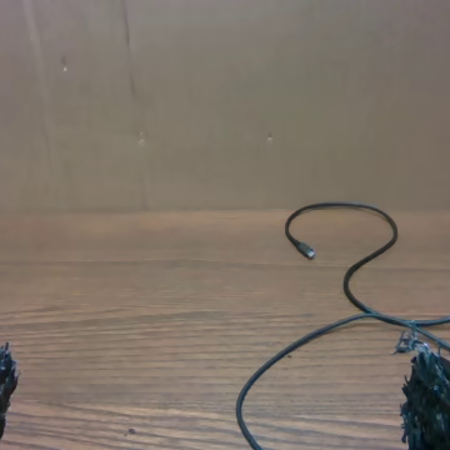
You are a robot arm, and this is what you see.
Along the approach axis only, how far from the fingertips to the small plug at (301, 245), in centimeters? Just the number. 38.9
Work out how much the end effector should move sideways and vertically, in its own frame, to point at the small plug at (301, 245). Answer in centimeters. right by 11.0, down by 17.0
